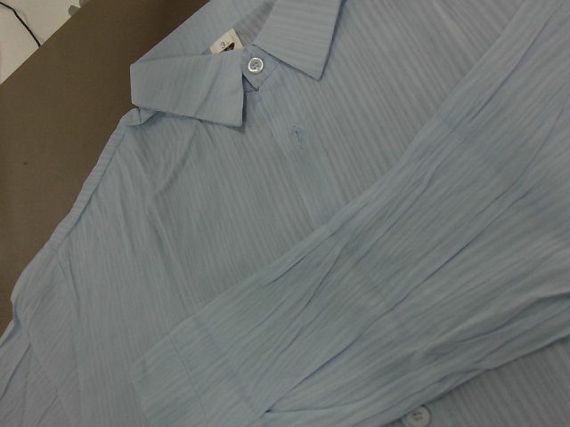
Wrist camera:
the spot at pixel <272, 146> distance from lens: 29.9 cm
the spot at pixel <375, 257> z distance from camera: 25.3 cm
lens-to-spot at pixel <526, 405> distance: 20.9 cm
